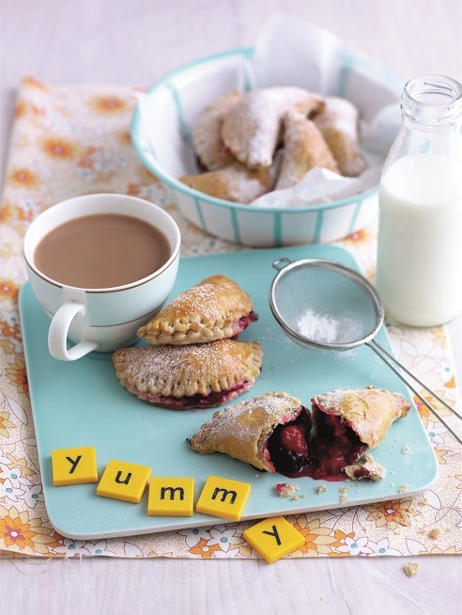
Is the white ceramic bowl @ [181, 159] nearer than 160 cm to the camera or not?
yes
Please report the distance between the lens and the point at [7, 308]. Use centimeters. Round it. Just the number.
85
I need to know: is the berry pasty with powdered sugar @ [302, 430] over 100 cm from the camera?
no
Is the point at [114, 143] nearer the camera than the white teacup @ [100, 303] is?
no
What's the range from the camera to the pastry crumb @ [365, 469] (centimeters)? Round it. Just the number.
72
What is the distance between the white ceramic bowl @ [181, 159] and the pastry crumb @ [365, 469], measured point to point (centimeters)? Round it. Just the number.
35
